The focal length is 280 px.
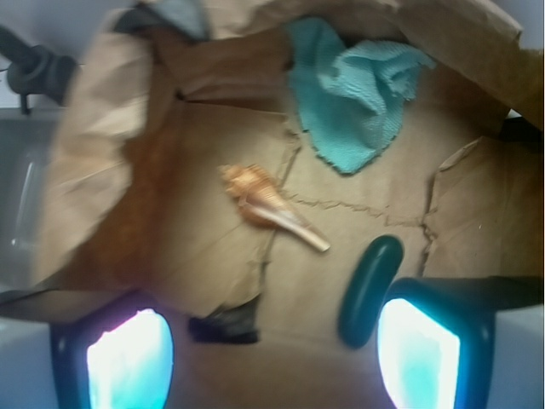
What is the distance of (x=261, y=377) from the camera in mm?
187

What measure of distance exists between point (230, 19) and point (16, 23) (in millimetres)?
224

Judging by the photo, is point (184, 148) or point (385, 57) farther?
point (184, 148)

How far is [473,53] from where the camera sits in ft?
0.442

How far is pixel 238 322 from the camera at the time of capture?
193 millimetres

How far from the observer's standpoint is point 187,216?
209 mm

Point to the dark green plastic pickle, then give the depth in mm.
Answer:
(369,290), 173 mm

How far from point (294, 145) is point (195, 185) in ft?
0.260

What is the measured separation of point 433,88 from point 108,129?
0.650 feet

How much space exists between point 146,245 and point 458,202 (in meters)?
0.224

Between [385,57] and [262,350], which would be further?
[262,350]

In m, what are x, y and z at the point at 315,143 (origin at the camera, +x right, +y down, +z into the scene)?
(0.041, -0.047, 0.203)

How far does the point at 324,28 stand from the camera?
157 millimetres

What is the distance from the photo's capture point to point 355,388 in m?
0.176

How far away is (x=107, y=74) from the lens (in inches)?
4.10

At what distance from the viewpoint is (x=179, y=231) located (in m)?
0.208

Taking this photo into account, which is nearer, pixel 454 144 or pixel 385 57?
pixel 385 57

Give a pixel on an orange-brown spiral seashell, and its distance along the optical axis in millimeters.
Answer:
(266,204), 180 millimeters

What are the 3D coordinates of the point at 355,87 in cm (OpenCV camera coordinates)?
(5.1, -6.5, 14.7)
